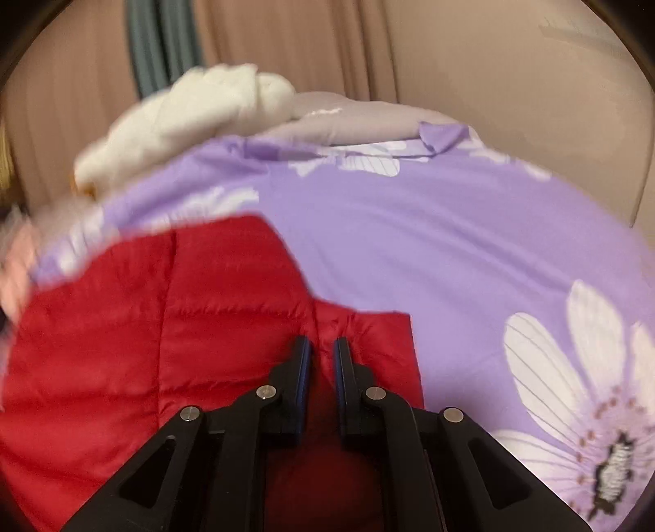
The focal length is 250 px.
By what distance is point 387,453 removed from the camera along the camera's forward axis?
5.4cm

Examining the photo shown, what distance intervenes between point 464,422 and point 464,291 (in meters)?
0.084

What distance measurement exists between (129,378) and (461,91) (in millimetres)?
1135

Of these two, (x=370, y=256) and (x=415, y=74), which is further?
(x=415, y=74)

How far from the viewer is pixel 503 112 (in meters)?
0.535

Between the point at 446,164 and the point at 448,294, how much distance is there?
0.231 m

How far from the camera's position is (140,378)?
97 mm

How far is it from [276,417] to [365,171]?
278 millimetres

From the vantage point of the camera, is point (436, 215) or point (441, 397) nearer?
point (441, 397)

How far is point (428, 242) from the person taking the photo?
0.535ft

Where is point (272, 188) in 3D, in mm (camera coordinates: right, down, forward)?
(-71, -121, 308)

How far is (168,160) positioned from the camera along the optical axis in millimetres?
376

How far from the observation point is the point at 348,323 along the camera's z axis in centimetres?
12.7

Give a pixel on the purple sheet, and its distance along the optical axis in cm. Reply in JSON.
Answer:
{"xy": [450, 245], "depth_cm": 15.6}

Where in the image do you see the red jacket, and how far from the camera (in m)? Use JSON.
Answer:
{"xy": [204, 327], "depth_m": 0.123}

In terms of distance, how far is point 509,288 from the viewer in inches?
4.71

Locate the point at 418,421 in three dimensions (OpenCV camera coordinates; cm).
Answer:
(2.9, 4.5, 6.8)

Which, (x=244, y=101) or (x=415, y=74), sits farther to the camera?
(x=415, y=74)

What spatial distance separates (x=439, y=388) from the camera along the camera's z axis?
94 mm
